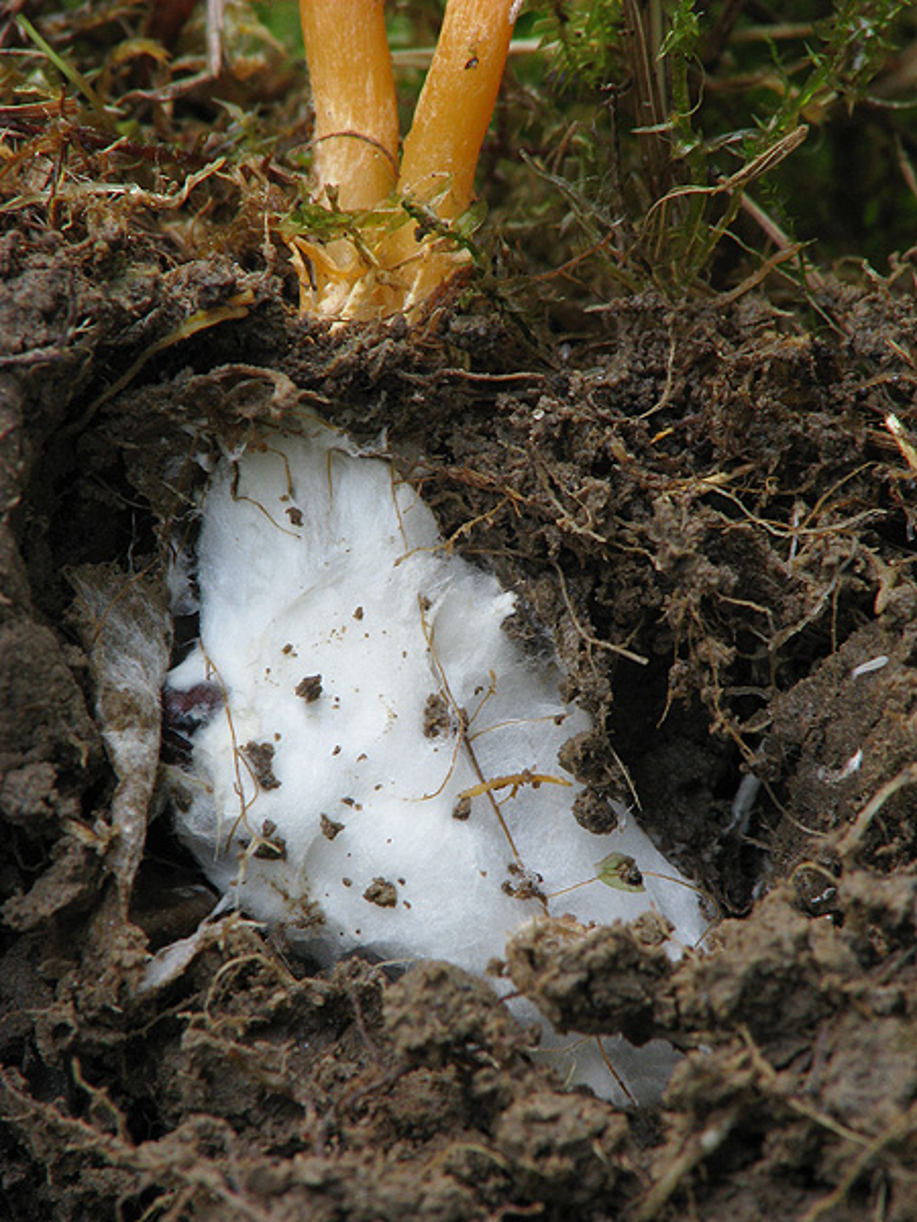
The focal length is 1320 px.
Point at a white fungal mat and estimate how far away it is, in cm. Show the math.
Pixel: (382, 732)
Opposite edges: (223, 463), (608, 1092)
Size in pixels = sqrt((608 - 223)^2 + (1092 - 463)^2) = 737 px
True size ≈ 4.7 cm
Distance from the camera = focal length * true size / size in pixels = 1320 * 4.7 / 737 = 8.4 cm
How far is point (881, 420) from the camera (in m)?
0.086
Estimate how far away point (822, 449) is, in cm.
8.5
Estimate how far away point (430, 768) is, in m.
0.083
